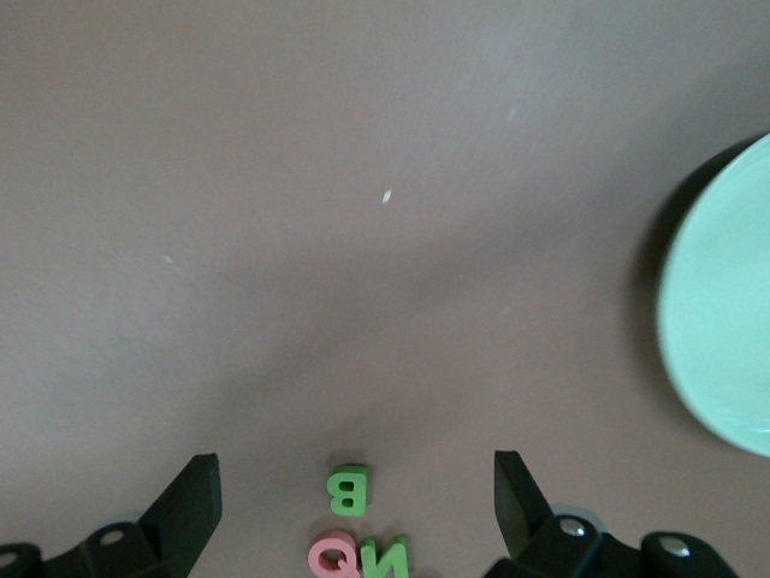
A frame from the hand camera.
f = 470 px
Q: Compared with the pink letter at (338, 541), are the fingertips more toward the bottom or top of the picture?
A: Top.
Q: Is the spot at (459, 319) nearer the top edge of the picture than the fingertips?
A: Yes.
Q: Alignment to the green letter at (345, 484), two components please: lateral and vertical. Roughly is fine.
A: Left: 2 cm, down: 8 cm.
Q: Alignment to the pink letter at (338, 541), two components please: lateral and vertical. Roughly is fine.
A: Left: 2 cm, down: 12 cm.
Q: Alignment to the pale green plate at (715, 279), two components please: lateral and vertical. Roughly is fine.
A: Right: 20 cm, up: 5 cm.
